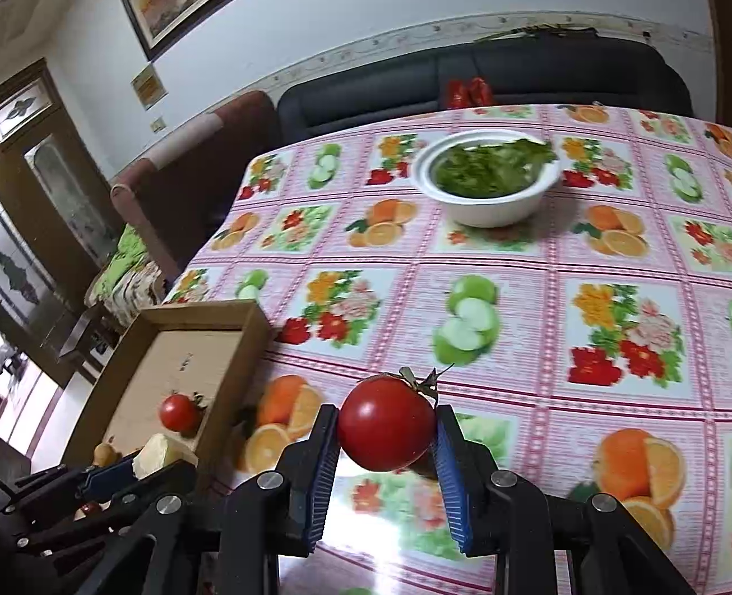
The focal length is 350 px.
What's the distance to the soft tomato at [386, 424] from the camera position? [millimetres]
approximately 102 millimetres
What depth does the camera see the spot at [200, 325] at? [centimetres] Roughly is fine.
approximately 34 centimetres
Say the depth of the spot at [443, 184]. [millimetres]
approximately 316 millimetres
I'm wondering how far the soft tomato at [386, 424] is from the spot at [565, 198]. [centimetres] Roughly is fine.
approximately 33 centimetres
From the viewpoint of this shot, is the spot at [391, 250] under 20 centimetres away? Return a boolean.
false
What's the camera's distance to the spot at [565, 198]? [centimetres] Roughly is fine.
approximately 31 centimetres
